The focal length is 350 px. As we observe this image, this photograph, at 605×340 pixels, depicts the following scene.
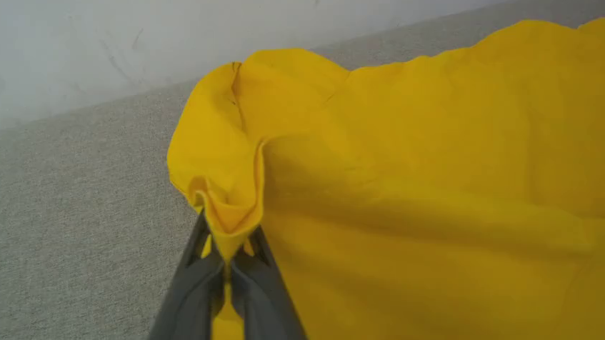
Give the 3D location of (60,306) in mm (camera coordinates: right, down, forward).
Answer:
(-119, 69, 157)

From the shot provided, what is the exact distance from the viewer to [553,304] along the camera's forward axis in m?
0.169

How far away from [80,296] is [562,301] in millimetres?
222

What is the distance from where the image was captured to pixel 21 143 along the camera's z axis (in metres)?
0.245

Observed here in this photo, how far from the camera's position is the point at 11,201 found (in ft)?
0.668

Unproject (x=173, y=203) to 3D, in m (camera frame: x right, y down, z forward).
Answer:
(-0.074, 0.020, 0.195)

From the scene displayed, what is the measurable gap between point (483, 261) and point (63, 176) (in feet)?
0.823

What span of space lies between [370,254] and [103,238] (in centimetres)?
14.3

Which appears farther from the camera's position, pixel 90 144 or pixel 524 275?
pixel 90 144

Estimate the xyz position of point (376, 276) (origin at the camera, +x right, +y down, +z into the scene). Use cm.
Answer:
(3.3, 4.9, 17.2)

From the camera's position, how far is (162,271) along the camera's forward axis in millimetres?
169

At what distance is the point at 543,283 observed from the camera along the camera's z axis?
174 mm

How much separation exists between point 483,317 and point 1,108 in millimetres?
457

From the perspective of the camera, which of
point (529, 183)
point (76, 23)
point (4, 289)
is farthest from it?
point (76, 23)

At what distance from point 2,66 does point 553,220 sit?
0.455 metres

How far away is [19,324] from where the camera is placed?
0.496 feet

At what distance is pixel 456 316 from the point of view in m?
0.166

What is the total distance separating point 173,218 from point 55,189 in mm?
94

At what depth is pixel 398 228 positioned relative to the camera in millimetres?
184

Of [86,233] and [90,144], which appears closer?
[86,233]

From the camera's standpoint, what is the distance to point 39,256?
175 millimetres

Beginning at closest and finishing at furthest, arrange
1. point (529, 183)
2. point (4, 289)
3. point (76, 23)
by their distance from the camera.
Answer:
1. point (4, 289)
2. point (529, 183)
3. point (76, 23)
